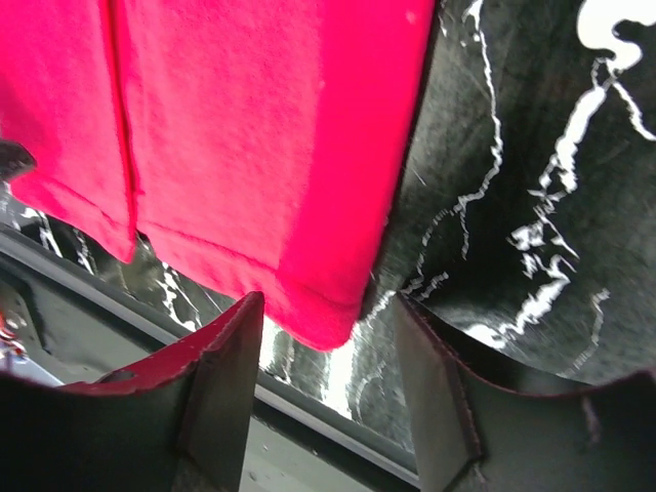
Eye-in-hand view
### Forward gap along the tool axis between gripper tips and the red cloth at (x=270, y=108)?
Roughly 4.8 centimetres

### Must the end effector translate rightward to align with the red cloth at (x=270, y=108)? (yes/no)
No

